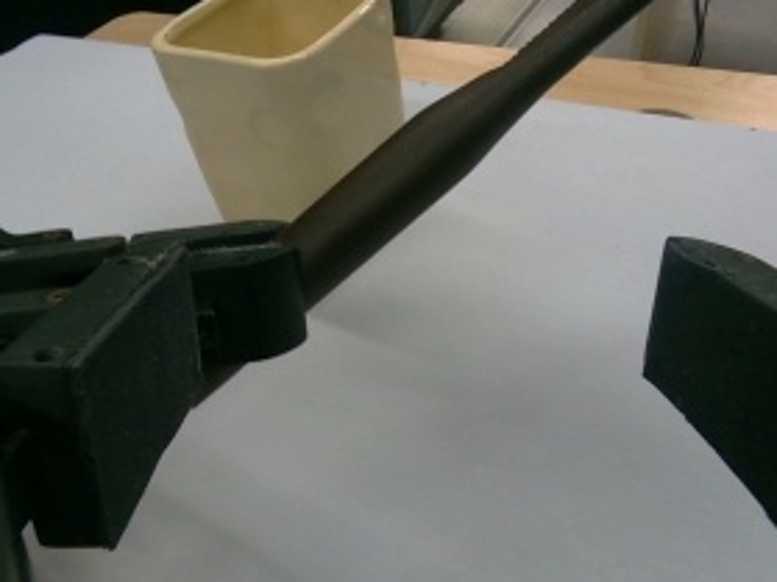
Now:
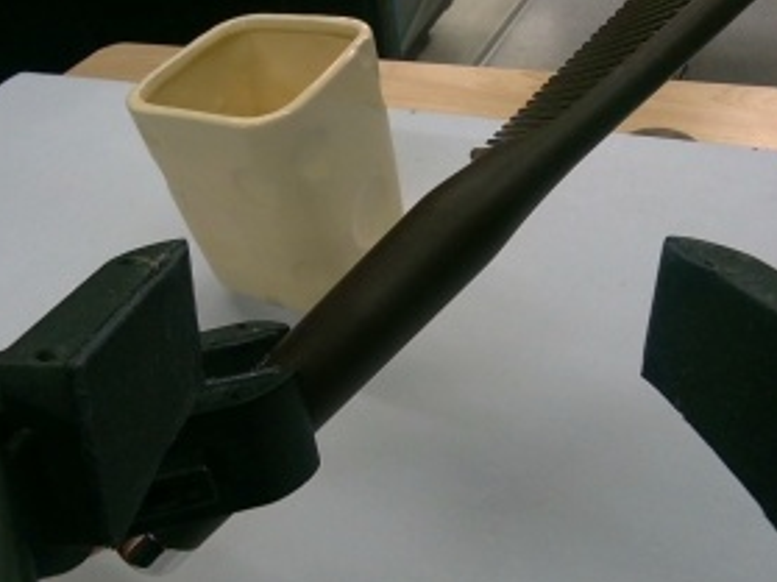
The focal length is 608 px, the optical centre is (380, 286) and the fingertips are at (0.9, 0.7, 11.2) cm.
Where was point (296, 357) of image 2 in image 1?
[295, 239]
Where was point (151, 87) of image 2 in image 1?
[176, 31]
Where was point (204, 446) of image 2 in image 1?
[212, 298]
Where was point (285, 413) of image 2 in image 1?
[283, 283]
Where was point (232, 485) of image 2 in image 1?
[234, 338]
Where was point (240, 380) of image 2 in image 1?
[248, 250]
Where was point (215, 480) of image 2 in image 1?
[219, 328]
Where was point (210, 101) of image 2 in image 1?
[229, 51]
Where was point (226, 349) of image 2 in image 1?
[235, 236]
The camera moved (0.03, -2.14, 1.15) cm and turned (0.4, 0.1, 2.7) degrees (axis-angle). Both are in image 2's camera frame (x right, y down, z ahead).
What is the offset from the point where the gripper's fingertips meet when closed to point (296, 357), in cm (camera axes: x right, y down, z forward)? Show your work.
Match in image 1: (295, 239)
Lens distortion: small
With the camera's turn undone = (295, 239) rotated by (-0.4, -0.1, -2.7) degrees = (292, 247)
Disparity in y = 247 - 357 = -110 px
Pixels from centre = 247 - 286 = -39 px
Depth = (focal length * move down - pixels from centre * move ahead) / disparity = (608 * (-2.14) - (-39) * 1.15) / (-110) = (-1301.12 - (-44.85)) / (-110) = -1256.27 / (-110) = 11.4 cm
Right of the camera = (x - centre x) * depth / focal length = (296 - 380) * 11.4 / 608 = -1.6 cm
Down from the camera = (y - centre y) * depth / focal length = (357 - 286) * 11.4 / 608 = 1.3 cm
From the fingertips = (right, down, depth) - fingertips = (-1.6, 1.3, 11.4) - (0.9, 0.7, 11.2) = (-2.5, 0.6, 0.2) cm
Between the fingers? maybe
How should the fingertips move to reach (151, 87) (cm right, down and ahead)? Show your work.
Match in image 1: (176, 31)
Lens distortion: small
With the camera's turn undone = (176, 31) rotated by (-0.4, -0.1, -2.7) degrees = (164, 46)
Disparity in y = 46 - 87 = -41 px
Pixels from centre = 46 - 286 = -240 px
Depth = (focal length * move down - pixels from centre * move ahead) / disparity = (608 * (-2.14) - (-240) * 1.15) / (-41) = (-1301.12 - (-276)) / (-41) = -1025.12 / (-41) = 25.0 cm
Right of the camera = (x - centre x) * depth / focal length = (151 - 380) * 25.0 / 608 = -9.4 cm
Down from the camera = (y - centre y) * depth / focal length = (87 - 286) * 25.0 / 608 = -8.2 cm
From the fingertips = (right, down, depth) - fingertips = (-9.4, -8.2, 25.0) - (0.9, 0.7, 11.2) = (-10.3, -8.9, 13.8) cm
Between the fingers? no
